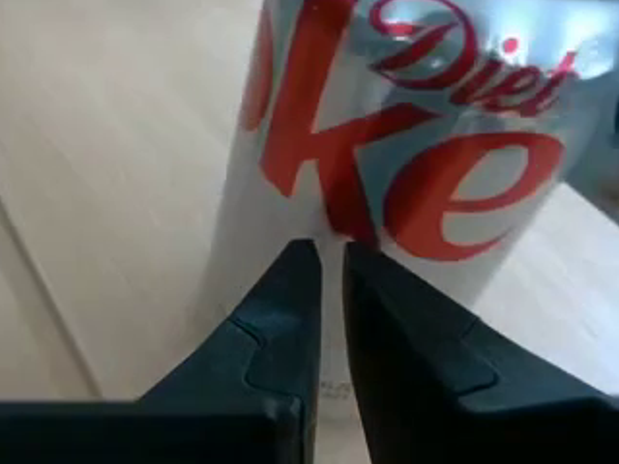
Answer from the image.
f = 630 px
How far to go forward till I'm level with the can seen at 445,115 (meters)?
Answer:
About 0.006 metres
From the wrist cam's point of view, where is the can seen at 445,115 relative to the gripper's aim, horizontally and vertically (meters)?
Answer:
0.016 metres to the right / 0.027 metres up
